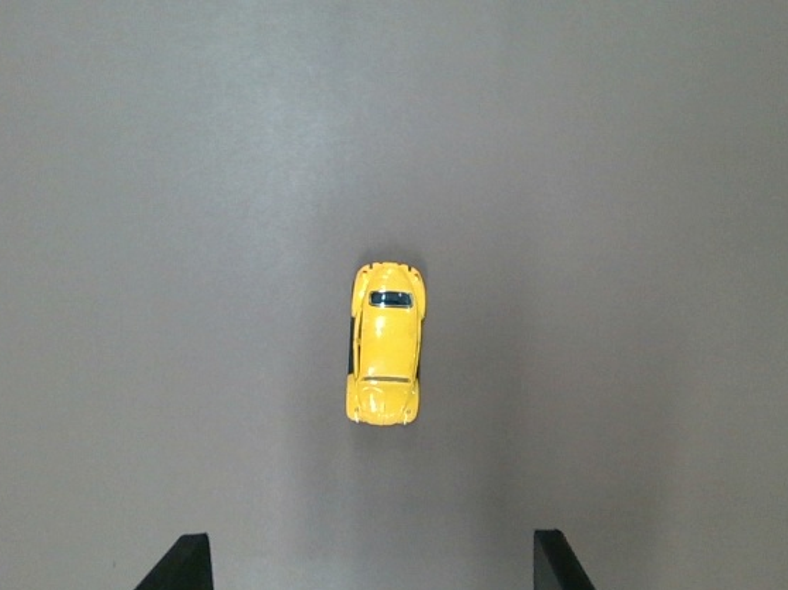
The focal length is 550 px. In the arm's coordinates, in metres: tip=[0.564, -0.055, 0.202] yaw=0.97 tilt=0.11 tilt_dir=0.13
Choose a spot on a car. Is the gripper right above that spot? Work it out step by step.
Car: pixel (384, 343)
Spot straight below the gripper: (370, 379)
Offset right in the picture ≈ 0.009 m
Offset up in the picture ≈ 0.023 m
Picture right, in the arm's axes = (cos(yaw), sin(yaw)) = (cos(0.97), sin(0.97)) = (0.565, 0.825)
Picture up, in the arm's axes = (-sin(yaw), cos(yaw)) = (-0.825, 0.565)
Move = offset right × picture right + offset up × picture up = 0.009 × (0.565, 0.825) + 0.023 × (-0.825, 0.565) = (-0.014, 0.020) m
New position = tip + move = (0.564, -0.055) + (-0.014, 0.020) = (0.550, -0.035) m
Length of the move = √((-0.014)² + 0.020²) = 0.024 m
Lined up (within 0.02 m)? 0.024 ≥ 0.02, so no
